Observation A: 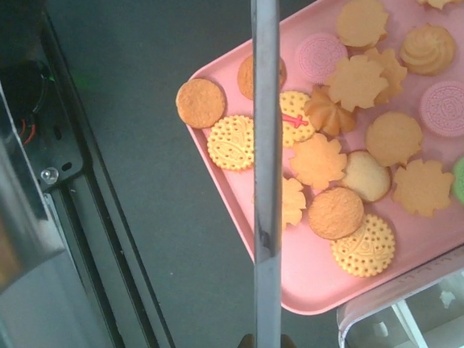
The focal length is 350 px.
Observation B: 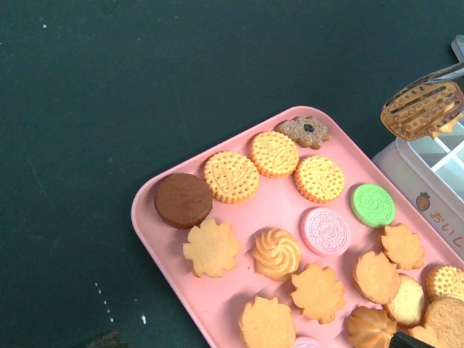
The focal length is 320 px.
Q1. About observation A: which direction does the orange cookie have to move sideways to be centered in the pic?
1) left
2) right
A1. 1

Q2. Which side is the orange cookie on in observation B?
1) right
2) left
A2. 1

